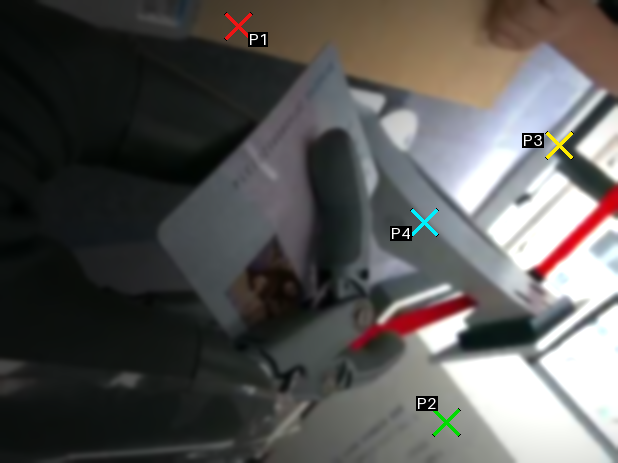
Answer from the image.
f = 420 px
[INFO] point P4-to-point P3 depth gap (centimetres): 173
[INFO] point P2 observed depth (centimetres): 275
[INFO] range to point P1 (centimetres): 31
